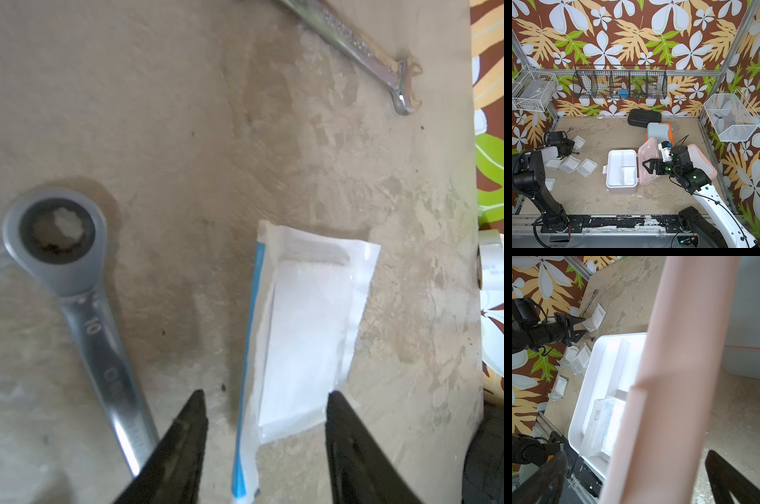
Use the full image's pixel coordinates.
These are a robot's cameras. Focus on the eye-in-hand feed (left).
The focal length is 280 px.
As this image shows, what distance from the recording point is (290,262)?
129 millimetres

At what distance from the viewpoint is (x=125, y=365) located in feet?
0.307

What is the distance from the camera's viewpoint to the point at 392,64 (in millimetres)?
154

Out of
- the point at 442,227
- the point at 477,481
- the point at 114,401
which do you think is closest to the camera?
the point at 114,401

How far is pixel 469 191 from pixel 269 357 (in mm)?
256

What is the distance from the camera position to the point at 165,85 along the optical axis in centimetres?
9.2

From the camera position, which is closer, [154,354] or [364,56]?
[154,354]

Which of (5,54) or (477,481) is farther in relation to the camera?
(477,481)

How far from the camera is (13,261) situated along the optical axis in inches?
3.04

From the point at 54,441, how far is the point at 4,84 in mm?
92

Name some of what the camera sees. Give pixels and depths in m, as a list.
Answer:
- open-end wrench (359, 43): 0.138 m
- gauze packet (306, 323): 0.140 m
- ratchet wrench (70, 271): 0.079 m

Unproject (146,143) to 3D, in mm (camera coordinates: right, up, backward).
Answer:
(-33, 32, -91)

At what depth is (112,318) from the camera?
0.091m

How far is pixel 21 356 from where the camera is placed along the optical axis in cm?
8.1

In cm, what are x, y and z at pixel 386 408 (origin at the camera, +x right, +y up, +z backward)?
(10.4, -11.3, -21.3)

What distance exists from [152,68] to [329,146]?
86 millimetres

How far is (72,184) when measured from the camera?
0.081 metres

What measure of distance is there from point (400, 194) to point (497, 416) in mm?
414
